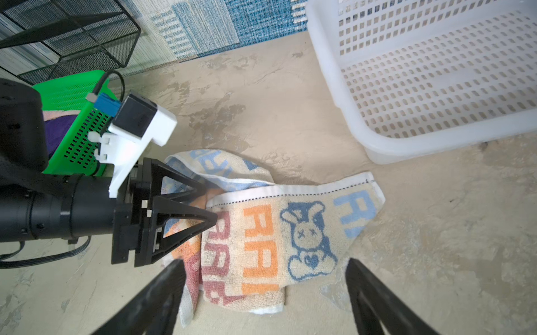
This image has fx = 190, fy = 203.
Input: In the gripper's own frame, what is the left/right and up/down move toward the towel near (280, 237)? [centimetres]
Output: 2.1 cm right, 9.0 cm down
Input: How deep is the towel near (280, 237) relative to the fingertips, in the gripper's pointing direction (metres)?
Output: 0.106 m
